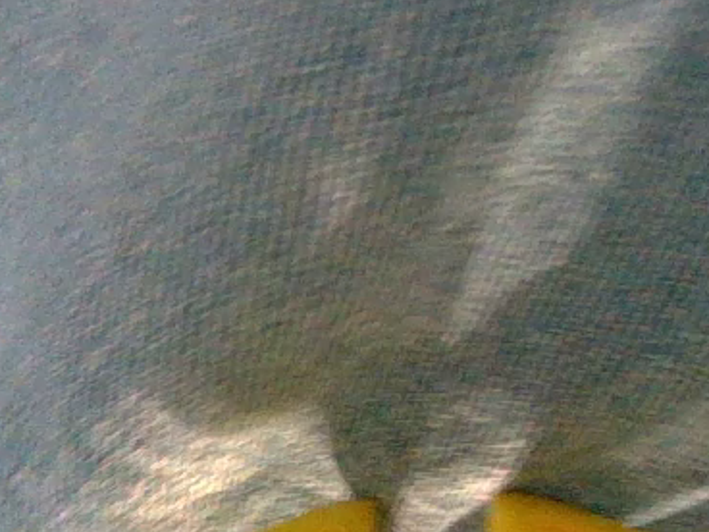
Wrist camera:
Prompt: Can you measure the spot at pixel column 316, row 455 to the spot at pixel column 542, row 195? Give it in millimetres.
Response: approx. 48 mm

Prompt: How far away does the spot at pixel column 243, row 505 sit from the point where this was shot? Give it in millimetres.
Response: approx. 109 mm

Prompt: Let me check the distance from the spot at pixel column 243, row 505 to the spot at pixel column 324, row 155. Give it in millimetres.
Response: approx. 54 mm

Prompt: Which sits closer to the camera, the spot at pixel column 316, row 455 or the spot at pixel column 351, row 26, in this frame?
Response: the spot at pixel column 351, row 26

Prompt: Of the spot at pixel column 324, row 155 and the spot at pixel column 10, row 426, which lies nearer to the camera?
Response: the spot at pixel column 324, row 155

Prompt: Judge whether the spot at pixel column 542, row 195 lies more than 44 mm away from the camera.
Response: yes

